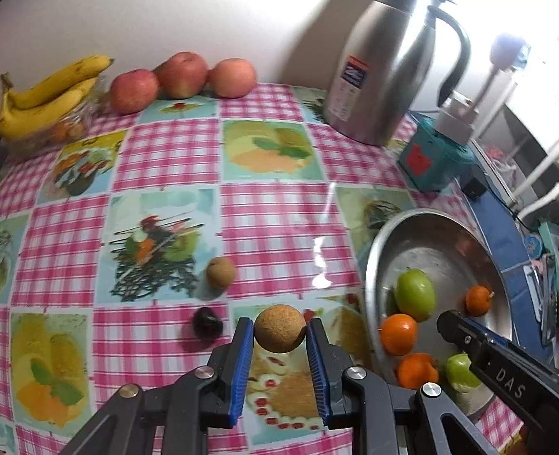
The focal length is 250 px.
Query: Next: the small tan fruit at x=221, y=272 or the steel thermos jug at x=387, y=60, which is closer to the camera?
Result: The small tan fruit sits closer.
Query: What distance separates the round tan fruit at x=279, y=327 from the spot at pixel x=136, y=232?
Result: I get 17.2 cm.
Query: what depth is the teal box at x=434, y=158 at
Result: It's 27.0 cm away.
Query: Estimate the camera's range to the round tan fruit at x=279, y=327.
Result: Roughly 10.6 cm.
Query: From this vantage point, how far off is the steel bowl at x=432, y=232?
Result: It's about 25.6 cm away.
